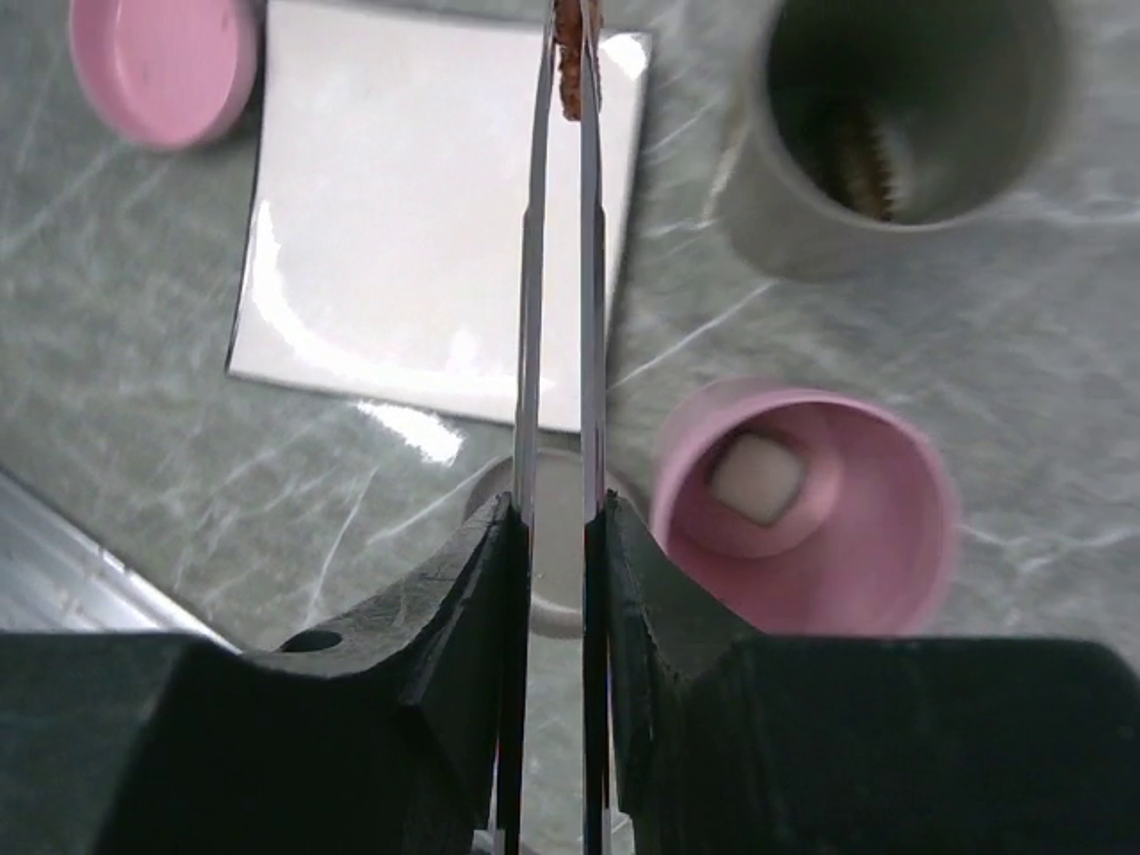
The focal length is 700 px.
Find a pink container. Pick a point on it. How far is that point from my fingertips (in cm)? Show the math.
Where the fingertips would meet: at (558, 511), depth ~ 14.9 cm
Pink container: at (857, 560), depth ~ 32.0 cm
Forward = object depth - fingertip depth = 32.0 - 14.9 = 17.1 cm
Right of the fingertips ~ 13.1 cm
Down from the fingertips ~ 4.4 cm
Distance = sqrt(forward**2 + right**2 + down**2) = sqrt(17.1**2 + 13.1**2 + 4.4**2) = 22.0 cm
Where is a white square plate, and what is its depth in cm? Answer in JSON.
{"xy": [385, 248], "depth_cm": 39.7}
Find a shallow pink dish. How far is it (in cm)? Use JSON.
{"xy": [164, 66], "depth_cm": 40.4}
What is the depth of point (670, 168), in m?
0.39
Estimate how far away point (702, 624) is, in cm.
8.1
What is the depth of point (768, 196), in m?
0.27
